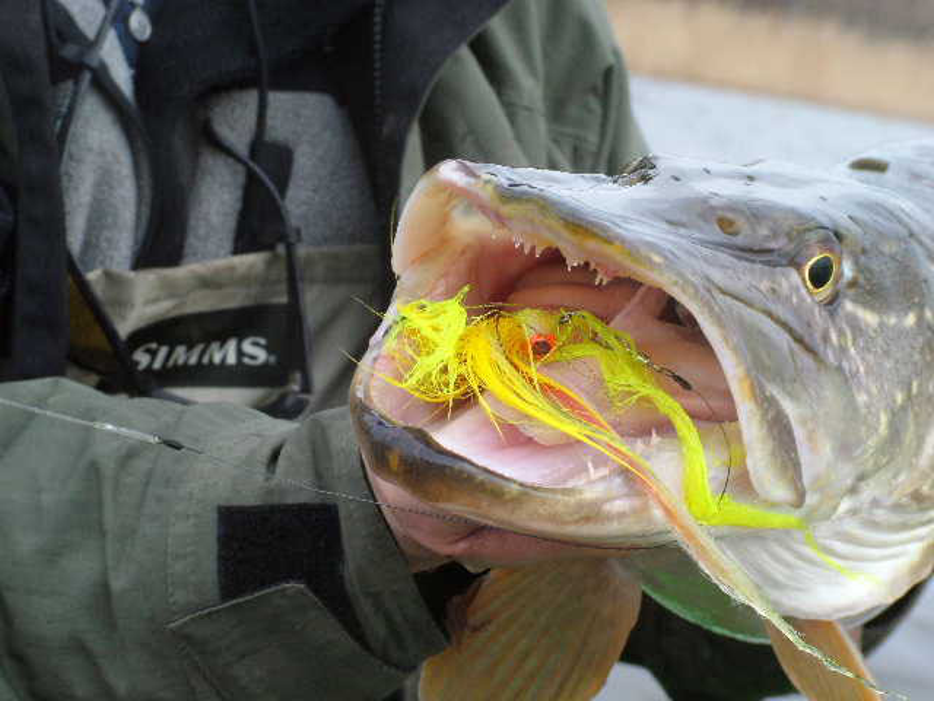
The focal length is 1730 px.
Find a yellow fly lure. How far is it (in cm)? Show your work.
Position in the image: (517, 381)
Opposite edges: (400, 308), (806, 525)
Span in pixels = √((806 − 400)² + (525 − 308)²) = 460 px
Physical span ≈ 16.0 cm
Depth = focal length × physical span ÷ span in pixels = 1730 × 16.0 ÷ 460 = 60.2 cm
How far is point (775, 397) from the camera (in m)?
0.590
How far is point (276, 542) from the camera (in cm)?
75.1
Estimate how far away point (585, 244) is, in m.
0.575
